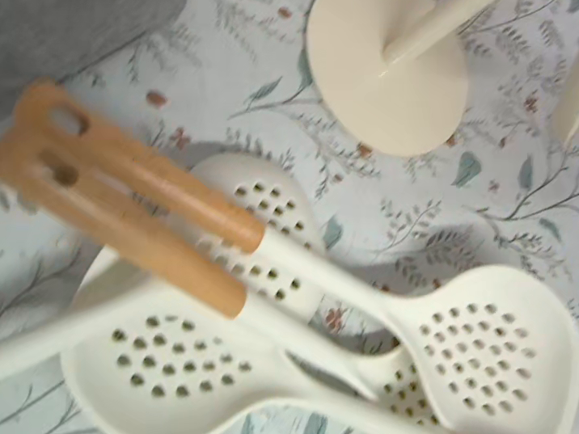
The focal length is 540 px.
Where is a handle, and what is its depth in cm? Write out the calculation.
Pixel: (48, 109)
Endpoints: (21, 95), (262, 236)
Span in pixels = sqrt((262 - 21)^2 + (236 - 95)^2) = 279 px
Physical span: about 11.8 cm
Depth = focal length * physical span / span in pixels = 540 * 11.8 / 279 = 22.8 cm
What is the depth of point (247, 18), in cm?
36.1
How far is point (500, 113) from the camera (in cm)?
43.0
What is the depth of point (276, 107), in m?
0.354
